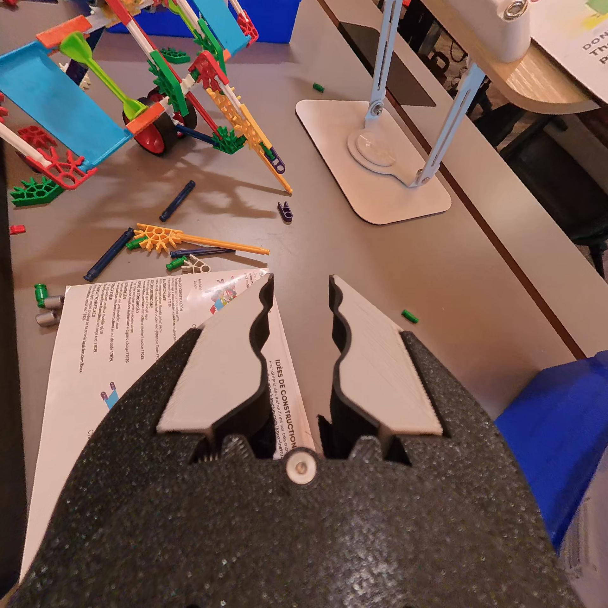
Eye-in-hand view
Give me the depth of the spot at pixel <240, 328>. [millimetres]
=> 94
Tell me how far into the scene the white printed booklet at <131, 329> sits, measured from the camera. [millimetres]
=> 176
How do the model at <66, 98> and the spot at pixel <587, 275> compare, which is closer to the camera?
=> model at <66, 98>
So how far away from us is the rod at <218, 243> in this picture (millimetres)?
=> 228
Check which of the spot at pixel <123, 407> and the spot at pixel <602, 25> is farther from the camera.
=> spot at pixel <602, 25>
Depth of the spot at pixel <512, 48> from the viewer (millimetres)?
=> 168
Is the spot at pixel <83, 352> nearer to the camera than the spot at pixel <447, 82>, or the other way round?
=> spot at pixel <83, 352>
